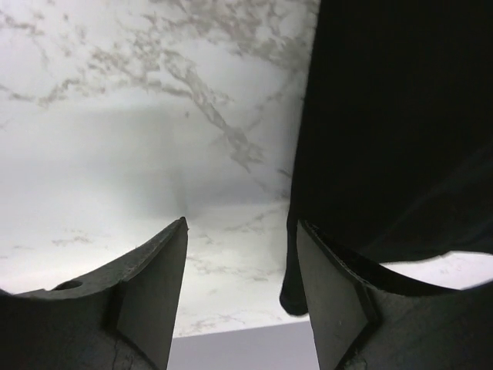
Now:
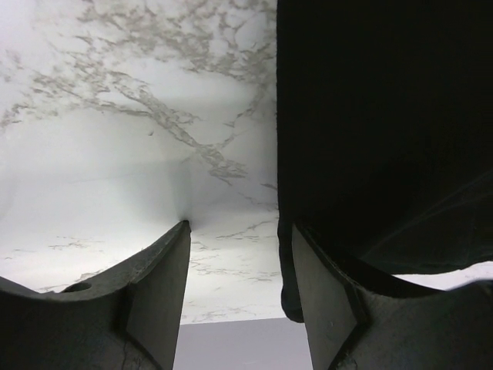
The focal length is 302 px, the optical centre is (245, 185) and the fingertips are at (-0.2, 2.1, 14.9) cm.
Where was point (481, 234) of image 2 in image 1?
[461, 221]
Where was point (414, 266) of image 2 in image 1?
[402, 253]
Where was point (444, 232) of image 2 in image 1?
[431, 218]
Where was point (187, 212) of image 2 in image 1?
[199, 200]
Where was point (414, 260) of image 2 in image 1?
[403, 247]
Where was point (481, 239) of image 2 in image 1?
[461, 225]
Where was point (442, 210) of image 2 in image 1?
[431, 196]
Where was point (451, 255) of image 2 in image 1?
[435, 240]
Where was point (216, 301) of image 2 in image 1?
[209, 307]
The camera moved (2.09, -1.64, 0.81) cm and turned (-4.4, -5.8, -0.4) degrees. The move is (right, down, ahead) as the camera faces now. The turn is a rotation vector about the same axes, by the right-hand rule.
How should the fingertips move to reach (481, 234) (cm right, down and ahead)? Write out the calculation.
In image 1: (461, 221)
Lens distortion: small
With the camera's turn undone = (461, 221) rotated by (4.4, 5.8, 0.4) degrees = (509, 201)
Parallax in y = 201 - 234 = -33 px
Pixels from centre = 201 - 185 = 16 px
Depth = (focal length × move down - pixels from centre × move ahead) / parallax = (302 × (-1.64) - 16 × 0.81) / (-33) = (-495.28 - 12.96) / (-33) = -508.24 / (-33) = 15.4 cm
Right of the camera ≈ 12.2 cm
Down from the camera ≈ 2.5 cm
From the fingertips = (right, down, depth) - fingertips = (12.2, 2.5, 15.4) - (-0.2, 2.1, 14.9) = (12.4, 0.4, 0.5) cm
Between the fingers? no
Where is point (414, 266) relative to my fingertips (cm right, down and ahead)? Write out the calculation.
In image 1: (402, 253)
Lens distortion: small
With the camera's turn undone = (402, 253) rotated by (4.4, 5.8, 0.4) degrees = (440, 234)
Parallax in y = 234 - 266 = -32 px
Pixels from centre = 234 - 185 = 49 px
Depth = (focal length × move down - pixels from centre × move ahead) / parallax = (302 × (-1.64) - 49 × 0.81) / (-32) = (-495.28 - 39.69) / (-32) = -534.97 / (-32) = 16.7 cm
Right of the camera = (x - centre x) × depth / focal length = (414 - 245) × 16.7 / 302 = 9.3 cm
Down from the camera = (y - centre y) × depth / focal length = (266 - 185) × 16.7 / 302 = 4.5 cm
From the fingertips = (right, down, depth) - fingertips = (9.3, 4.5, 16.7) - (-0.2, 2.1, 14.9) = (9.5, 2.4, 1.8) cm
Between the fingers? no
